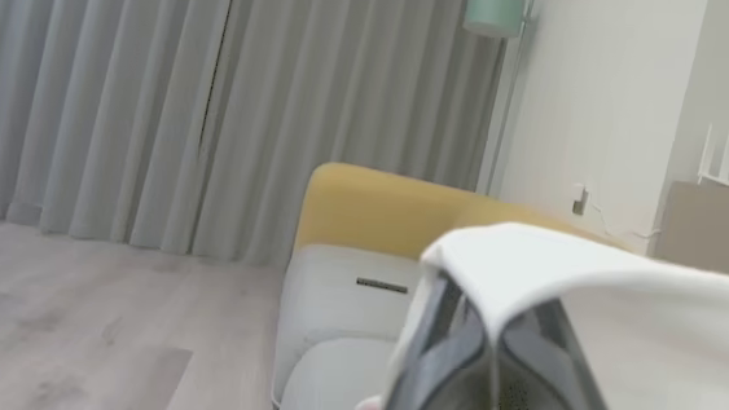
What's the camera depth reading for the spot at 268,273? Roughly 3.35 m
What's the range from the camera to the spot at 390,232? Roughly 2.73 m
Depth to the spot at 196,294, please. Roughly 2.78 m
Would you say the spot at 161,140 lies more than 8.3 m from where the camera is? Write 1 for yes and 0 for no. 0
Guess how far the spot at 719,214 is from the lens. Roughly 1.45 m
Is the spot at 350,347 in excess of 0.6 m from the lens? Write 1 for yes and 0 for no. 1
